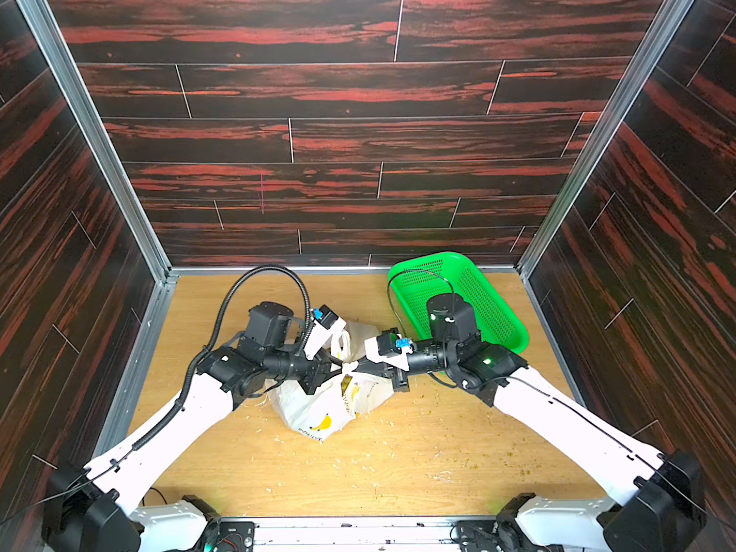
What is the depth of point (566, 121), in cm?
88.8
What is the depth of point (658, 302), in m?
0.757
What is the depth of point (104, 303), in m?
0.960
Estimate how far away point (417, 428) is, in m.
0.908
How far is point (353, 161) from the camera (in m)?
0.954
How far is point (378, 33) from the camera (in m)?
0.740
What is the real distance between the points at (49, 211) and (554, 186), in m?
1.206
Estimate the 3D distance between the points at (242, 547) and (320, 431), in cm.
26.5
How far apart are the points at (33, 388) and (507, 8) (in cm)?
115.4
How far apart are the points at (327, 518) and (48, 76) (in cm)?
107.1
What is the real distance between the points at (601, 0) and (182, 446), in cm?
105.3
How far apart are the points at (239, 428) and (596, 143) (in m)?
1.094
